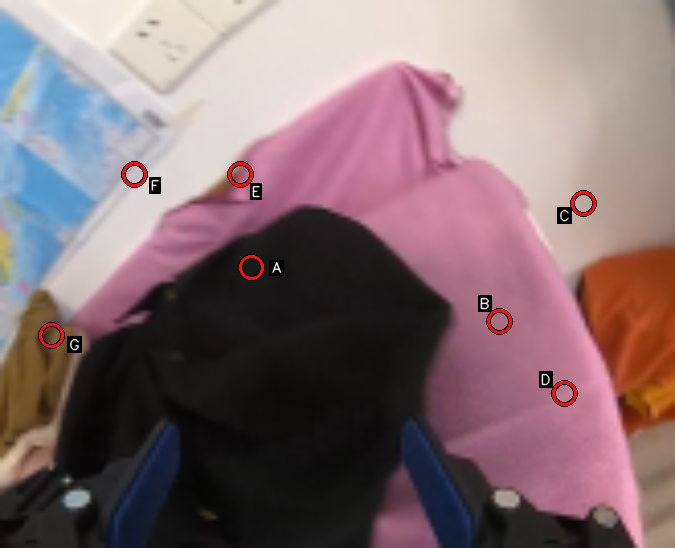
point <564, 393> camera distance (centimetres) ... 14.0
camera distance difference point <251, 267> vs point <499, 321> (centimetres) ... 11.4
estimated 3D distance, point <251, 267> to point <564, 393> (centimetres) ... 23.9
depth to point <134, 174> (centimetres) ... 39.0
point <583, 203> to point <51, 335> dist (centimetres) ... 80.4
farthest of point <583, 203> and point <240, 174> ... point <583, 203>
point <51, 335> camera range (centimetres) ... 44.0
